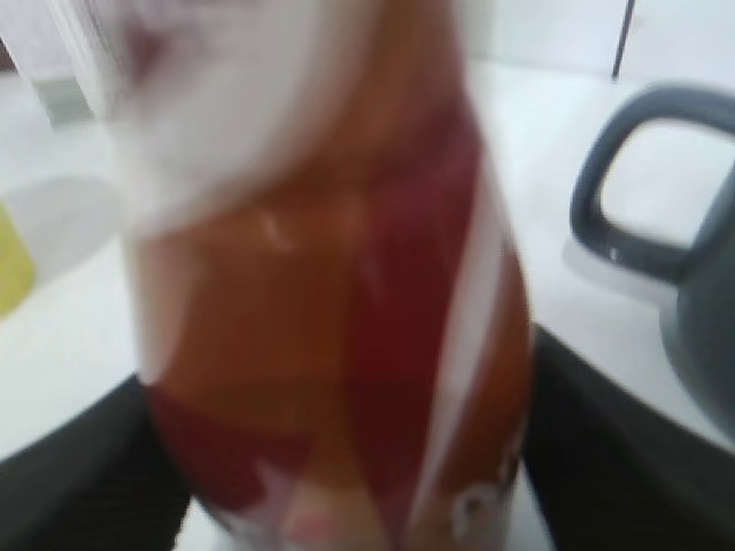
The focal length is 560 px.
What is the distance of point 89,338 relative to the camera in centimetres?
19.4

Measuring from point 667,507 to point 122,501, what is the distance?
70 millimetres

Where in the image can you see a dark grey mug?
[689, 263]

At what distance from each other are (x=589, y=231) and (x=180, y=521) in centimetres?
14.4

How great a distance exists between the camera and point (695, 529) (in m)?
0.058

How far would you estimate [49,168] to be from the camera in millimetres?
278

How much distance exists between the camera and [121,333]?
19.4 cm

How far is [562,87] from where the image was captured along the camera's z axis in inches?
10.59

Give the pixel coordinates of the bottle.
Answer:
[332, 287]

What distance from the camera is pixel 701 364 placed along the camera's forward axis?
0.147 metres

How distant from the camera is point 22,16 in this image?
0.912ft

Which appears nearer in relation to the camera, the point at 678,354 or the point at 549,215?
the point at 678,354

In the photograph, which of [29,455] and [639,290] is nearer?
[29,455]

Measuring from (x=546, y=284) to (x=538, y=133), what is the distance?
8.8 centimetres

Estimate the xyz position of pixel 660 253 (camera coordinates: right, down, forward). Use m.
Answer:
(0.086, 0.000, 0.168)

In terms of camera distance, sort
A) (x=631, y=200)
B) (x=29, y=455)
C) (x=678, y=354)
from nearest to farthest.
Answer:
1. (x=29, y=455)
2. (x=678, y=354)
3. (x=631, y=200)

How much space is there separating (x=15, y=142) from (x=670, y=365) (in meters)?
0.321

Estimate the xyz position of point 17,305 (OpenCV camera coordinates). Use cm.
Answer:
(-13.0, 1.9, 21.0)

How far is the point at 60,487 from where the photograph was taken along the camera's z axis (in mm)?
68
